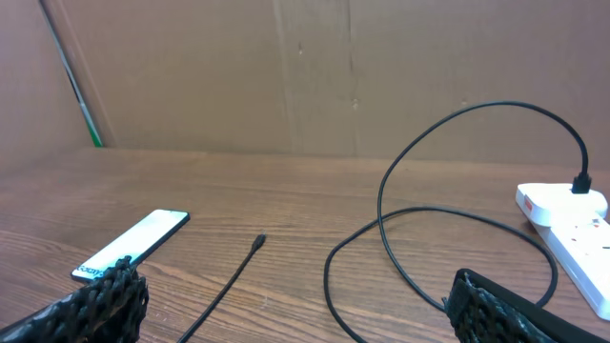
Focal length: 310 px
Question: If only the left half of the picture were kept, would the white adapter be cropped out?
Answer: yes

Question: After turning the printed photo 360 degrees, which side of the phone is the white adapter on, right or left?
Answer: right

Question: For the quickest grab of the phone, should the gripper parked at the right or left edge of the picture be used?
Answer: left

